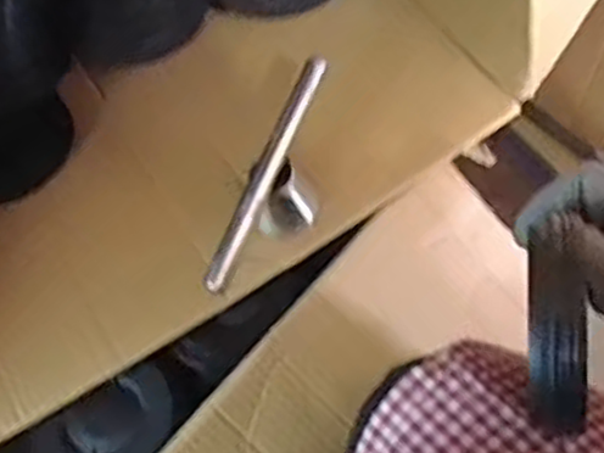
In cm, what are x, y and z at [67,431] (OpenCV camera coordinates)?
(-17.9, 15.7, 65.1)

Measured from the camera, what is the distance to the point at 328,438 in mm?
660

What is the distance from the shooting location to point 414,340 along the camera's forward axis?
687 mm

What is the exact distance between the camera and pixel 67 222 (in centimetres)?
71.9

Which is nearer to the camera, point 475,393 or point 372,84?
point 475,393

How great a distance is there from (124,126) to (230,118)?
9.5 centimetres

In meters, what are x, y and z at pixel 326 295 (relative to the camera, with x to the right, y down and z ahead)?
(0.020, 0.055, 0.671)

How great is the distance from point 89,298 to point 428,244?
279 millimetres

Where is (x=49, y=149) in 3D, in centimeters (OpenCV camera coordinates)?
(-21.6, -6.6, 72.8)

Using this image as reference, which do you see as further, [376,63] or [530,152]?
[530,152]

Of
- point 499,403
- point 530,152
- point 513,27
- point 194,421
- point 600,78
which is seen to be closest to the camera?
point 499,403

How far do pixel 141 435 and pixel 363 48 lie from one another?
376mm

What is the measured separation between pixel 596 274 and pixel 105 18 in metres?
0.454

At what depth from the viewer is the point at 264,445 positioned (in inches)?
25.26

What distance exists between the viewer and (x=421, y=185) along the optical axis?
68.8cm

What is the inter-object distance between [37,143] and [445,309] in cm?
37.1

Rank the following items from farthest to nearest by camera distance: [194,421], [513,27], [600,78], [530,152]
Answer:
1. [530,152]
2. [600,78]
3. [513,27]
4. [194,421]

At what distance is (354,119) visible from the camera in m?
0.718

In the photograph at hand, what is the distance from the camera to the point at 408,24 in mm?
741

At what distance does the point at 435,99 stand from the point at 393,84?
0.131ft

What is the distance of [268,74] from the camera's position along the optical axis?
743 millimetres

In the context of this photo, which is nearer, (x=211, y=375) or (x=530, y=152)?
(x=211, y=375)

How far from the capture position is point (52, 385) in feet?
2.136
